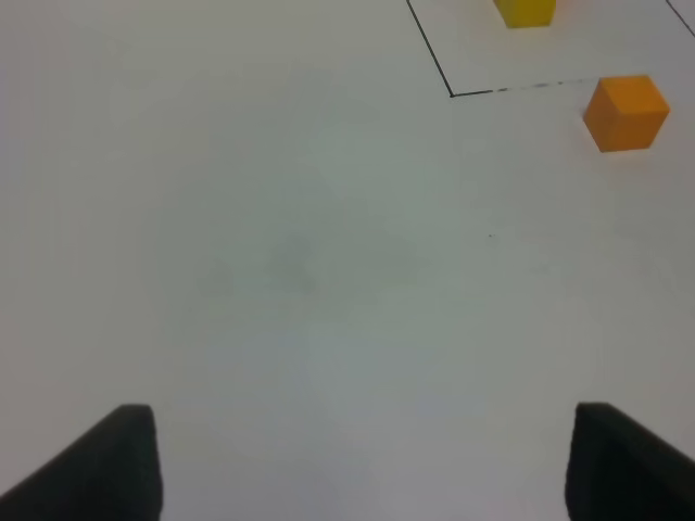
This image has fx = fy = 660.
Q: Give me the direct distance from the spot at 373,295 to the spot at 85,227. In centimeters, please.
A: Approx. 20.1cm
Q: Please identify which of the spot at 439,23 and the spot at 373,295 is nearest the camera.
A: The spot at 373,295
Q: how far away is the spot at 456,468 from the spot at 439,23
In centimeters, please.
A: Approx. 39.3cm
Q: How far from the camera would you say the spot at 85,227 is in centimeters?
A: Approx. 44.9cm
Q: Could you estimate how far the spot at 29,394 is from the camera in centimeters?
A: Approx. 37.8cm
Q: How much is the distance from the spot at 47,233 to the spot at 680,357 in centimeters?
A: Approx. 40.7cm
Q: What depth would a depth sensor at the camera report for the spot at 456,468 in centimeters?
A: Approx. 35.3cm
